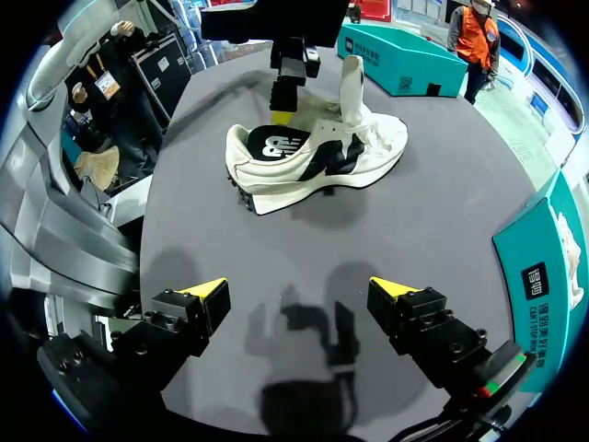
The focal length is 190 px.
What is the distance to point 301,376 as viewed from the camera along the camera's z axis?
0.17m

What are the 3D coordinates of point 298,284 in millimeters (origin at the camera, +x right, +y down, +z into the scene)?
(0, 91, 231)

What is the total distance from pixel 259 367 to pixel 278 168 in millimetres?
250

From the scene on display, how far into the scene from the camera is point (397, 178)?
28.5cm

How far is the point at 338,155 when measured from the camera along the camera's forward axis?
0.23 meters

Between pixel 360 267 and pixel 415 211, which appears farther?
pixel 415 211

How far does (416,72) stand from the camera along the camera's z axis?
1.073ft

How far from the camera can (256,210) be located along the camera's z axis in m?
0.28

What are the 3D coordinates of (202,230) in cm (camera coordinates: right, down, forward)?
(-15.3, 3.0, 28.2)

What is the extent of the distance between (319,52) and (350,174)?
668 mm

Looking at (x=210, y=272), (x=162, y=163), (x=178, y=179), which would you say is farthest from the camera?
(x=162, y=163)

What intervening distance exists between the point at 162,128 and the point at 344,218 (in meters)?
2.13

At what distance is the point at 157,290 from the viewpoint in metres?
0.24

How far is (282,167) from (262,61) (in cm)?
67.5

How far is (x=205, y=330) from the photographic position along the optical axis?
0.08 metres

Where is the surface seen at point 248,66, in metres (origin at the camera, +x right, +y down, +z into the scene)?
(-0.192, -0.561, 0.585)

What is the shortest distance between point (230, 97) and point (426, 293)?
60.0 centimetres

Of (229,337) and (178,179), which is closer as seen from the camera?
(229,337)

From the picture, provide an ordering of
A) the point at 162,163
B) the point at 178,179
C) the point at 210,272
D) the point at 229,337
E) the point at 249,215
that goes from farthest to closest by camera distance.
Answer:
the point at 162,163, the point at 178,179, the point at 249,215, the point at 210,272, the point at 229,337

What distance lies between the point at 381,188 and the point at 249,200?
19.7cm

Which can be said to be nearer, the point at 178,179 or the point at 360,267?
the point at 360,267

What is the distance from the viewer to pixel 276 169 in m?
0.22

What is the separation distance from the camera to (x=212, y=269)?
25.1 centimetres
